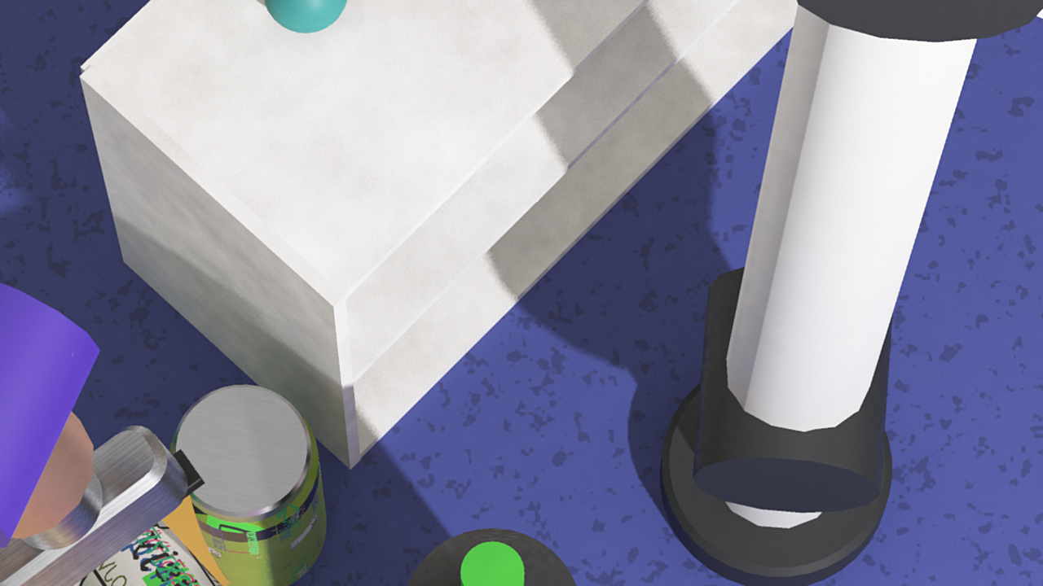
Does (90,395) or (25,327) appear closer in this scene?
(25,327)

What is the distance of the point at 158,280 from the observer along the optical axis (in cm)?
241.2

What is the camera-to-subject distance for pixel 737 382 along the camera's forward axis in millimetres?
2189

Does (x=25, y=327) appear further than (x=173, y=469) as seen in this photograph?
No

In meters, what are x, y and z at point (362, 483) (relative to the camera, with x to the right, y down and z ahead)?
(-0.088, 0.105, 2.405)

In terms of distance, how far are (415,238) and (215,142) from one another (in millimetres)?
167

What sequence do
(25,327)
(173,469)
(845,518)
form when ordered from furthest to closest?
(845,518)
(173,469)
(25,327)

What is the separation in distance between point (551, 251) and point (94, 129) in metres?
0.313

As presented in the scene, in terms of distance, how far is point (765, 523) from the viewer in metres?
2.357

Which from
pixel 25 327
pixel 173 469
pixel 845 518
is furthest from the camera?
pixel 845 518

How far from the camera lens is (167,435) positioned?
2413 mm

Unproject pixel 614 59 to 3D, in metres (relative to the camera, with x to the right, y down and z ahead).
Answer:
(0.050, -0.125, 2.332)

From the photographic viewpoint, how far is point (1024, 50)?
8.173ft

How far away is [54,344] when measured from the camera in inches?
76.25

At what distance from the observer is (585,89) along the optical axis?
232.7 cm

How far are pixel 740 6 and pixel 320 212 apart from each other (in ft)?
1.375

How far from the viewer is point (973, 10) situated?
162.9 centimetres

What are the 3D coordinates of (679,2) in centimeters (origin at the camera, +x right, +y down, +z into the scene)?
(8.5, -15.6, 234.4)

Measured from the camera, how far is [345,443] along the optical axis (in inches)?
93.16

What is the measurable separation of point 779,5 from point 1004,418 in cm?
27.3

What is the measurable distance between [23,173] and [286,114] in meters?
0.331

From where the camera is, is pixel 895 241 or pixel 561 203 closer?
pixel 895 241

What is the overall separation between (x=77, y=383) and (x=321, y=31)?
0.306 m
